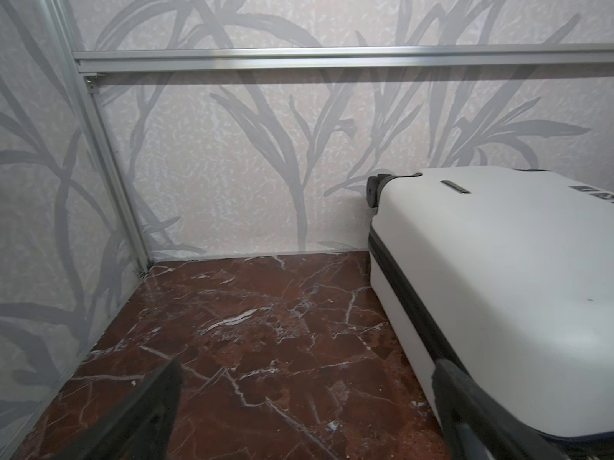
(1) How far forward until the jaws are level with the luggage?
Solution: Ignoring sideways offset, the luggage is ahead of the fingertips along the gripper's pointing direction by 11.3 centimetres.
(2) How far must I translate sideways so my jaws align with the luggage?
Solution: Measured sideways from the fingers, the position of the luggage is 18.2 centimetres to the right.
